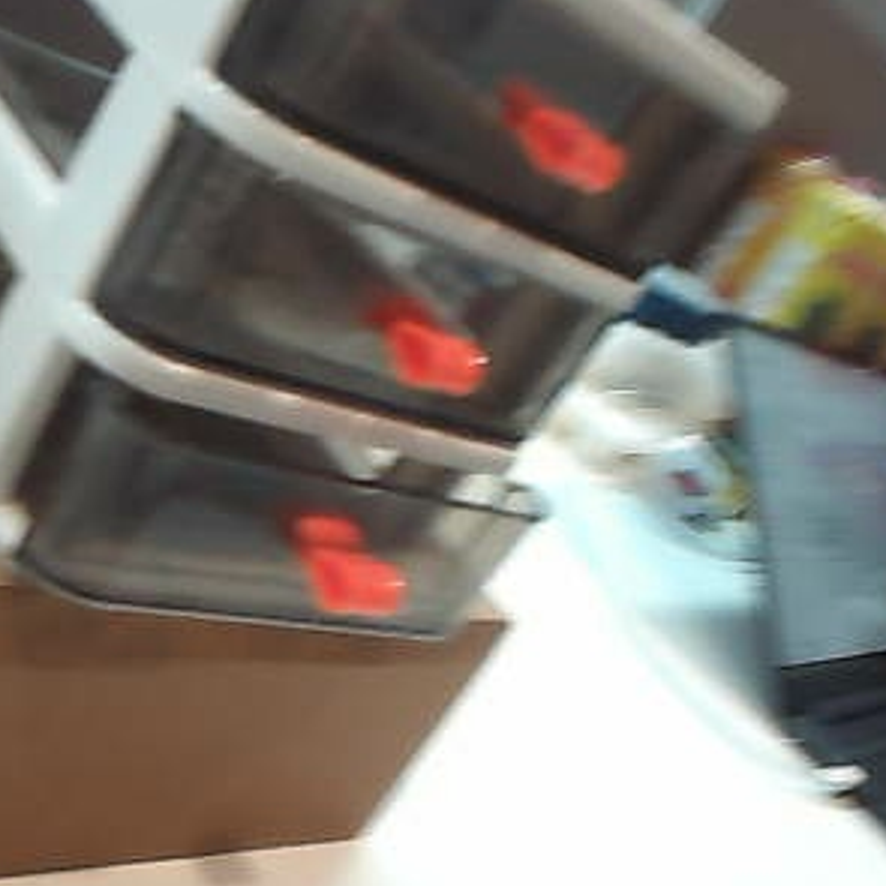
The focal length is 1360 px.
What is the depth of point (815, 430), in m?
0.808
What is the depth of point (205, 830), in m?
0.377
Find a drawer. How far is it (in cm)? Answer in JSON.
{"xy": [163, 506], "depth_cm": 28.4}
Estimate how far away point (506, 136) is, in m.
0.277
